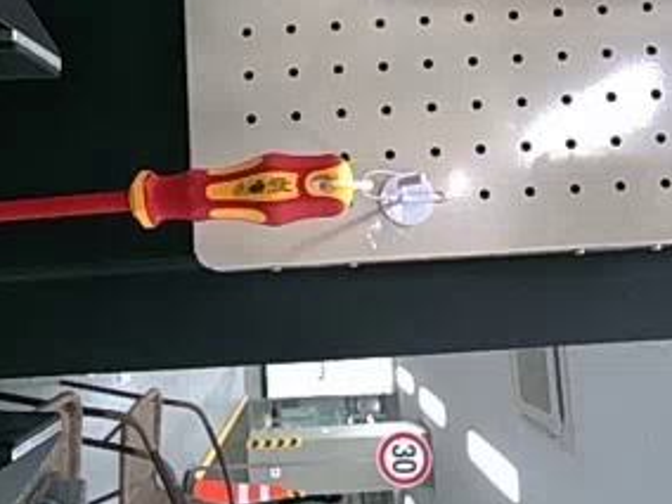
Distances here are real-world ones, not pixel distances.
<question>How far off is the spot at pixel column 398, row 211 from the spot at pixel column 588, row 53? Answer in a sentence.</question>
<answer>From the spot at pixel column 588, row 53 to the spot at pixel column 398, row 211 it is 0.167 meters.</answer>
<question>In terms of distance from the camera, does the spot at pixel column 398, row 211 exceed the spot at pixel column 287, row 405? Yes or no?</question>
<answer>No</answer>
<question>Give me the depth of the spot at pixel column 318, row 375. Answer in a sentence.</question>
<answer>The depth of the spot at pixel column 318, row 375 is 4.540 meters.</answer>
